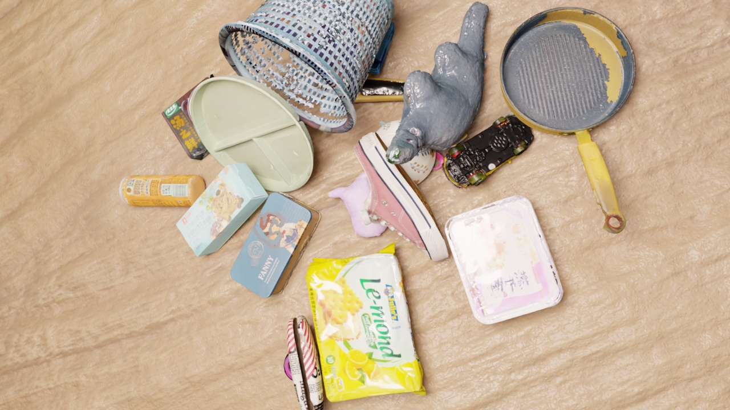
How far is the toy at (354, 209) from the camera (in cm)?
87.7
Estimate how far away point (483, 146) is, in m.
0.812
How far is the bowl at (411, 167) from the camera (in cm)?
84.9
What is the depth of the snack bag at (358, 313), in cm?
84.9
